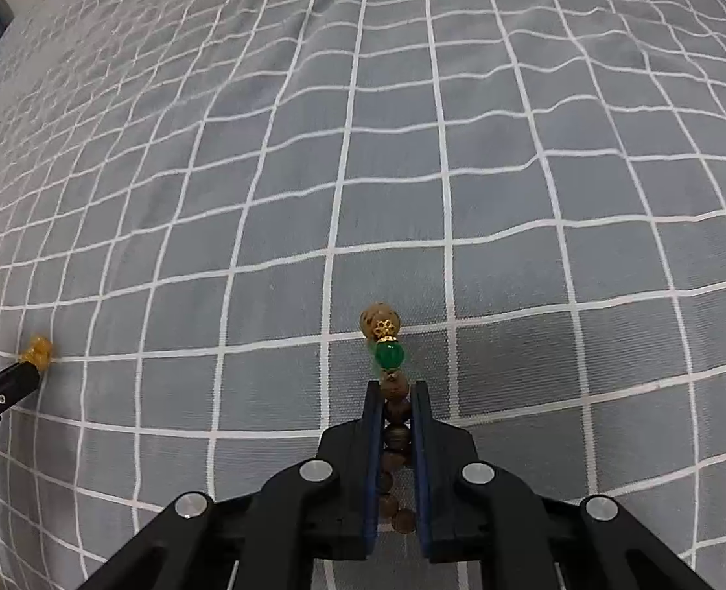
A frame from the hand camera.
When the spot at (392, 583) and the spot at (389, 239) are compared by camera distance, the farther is the spot at (389, 239).
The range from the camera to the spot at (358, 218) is 17.6 centimetres.
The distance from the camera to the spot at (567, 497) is 11.7 centimetres.
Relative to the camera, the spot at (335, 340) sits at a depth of 15.7 centimetres.
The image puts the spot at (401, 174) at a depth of 18.2 centimetres.
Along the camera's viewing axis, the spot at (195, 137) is 22.9 centimetres out.
